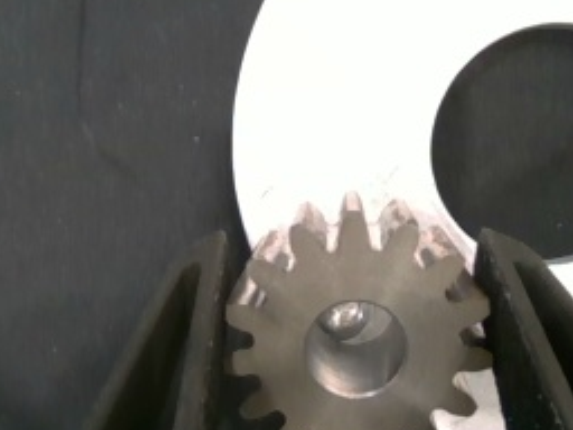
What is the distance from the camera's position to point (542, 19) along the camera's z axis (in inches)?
5.96

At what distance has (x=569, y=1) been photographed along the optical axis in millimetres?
151

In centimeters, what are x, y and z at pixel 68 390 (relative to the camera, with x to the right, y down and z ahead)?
(-5.5, 4.5, 18.0)

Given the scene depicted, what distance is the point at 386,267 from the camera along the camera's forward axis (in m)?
0.106

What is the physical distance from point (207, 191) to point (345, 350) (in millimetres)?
66

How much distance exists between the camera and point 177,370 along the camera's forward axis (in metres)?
0.101

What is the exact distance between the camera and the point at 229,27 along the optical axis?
0.545 ft

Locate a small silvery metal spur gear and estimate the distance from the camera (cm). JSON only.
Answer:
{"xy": [357, 359], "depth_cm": 11.5}

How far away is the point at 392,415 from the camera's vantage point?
0.360ft

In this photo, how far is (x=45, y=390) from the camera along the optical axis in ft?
0.593

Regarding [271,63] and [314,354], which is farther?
[271,63]

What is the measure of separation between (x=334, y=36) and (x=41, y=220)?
8.2 centimetres

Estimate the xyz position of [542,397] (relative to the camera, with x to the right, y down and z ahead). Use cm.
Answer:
(3.1, 2.2, 8.6)

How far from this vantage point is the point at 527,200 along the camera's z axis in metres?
0.161

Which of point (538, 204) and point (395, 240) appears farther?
point (538, 204)

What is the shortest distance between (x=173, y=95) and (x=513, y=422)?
10.7 cm

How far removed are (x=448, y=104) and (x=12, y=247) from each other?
0.356 feet

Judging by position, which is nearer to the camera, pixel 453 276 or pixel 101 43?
pixel 453 276
